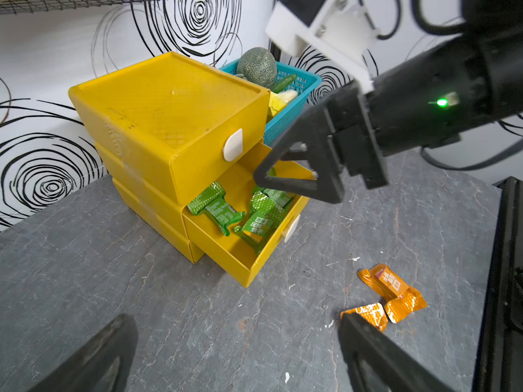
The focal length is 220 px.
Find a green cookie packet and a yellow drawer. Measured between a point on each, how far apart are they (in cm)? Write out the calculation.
Green cookie packet: at (220, 211), depth: about 33.2 cm
Yellow drawer: at (163, 110), depth: about 27.3 cm
Gap in the image plane: about 13.8 cm
Depth gap = 33.2 - 27.3 = 5.9 cm
Distance = sqrt(gap in the image plane^2 + depth gap^2) = sqrt(13.8^2 + 5.9^2) = 15.0 cm
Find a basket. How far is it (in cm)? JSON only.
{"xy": [307, 80], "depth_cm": 64.1}
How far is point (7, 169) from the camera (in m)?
0.398
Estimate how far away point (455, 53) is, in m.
0.131
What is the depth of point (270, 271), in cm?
38.1
